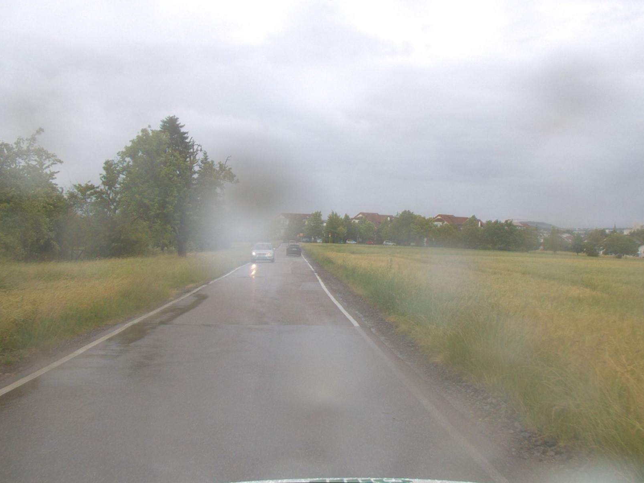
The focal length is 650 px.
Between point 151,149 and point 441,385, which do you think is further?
point 151,149

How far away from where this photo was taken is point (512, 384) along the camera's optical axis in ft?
22.4

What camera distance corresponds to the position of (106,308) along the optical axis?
43.0 feet

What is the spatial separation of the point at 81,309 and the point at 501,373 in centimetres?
806

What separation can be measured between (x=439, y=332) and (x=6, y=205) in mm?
10786

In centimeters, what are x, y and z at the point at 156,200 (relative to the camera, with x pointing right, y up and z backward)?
(-1087, 257, -4284)

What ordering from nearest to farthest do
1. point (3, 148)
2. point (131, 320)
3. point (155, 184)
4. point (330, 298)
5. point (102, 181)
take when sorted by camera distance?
point (131, 320) → point (3, 148) → point (330, 298) → point (155, 184) → point (102, 181)

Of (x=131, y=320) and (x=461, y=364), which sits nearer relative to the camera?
(x=461, y=364)

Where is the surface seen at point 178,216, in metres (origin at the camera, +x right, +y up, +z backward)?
(-9.63, 1.60, -43.73)

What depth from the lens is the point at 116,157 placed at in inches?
1855

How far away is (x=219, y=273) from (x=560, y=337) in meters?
24.8

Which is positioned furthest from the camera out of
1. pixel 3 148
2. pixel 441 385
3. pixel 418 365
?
pixel 3 148

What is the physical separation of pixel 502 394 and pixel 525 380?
34 centimetres

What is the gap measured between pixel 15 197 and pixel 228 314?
5588 millimetres

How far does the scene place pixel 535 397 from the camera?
6194mm

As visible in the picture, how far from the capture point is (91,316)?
1205 cm

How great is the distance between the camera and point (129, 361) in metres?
8.82

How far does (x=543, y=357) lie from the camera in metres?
7.03

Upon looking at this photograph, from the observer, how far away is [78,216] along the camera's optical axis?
51304mm

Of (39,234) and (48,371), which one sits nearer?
(48,371)

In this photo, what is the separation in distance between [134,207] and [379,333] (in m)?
34.0

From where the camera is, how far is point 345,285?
23948 mm

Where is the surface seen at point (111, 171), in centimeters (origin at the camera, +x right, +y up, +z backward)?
(-1741, 555, -5386)
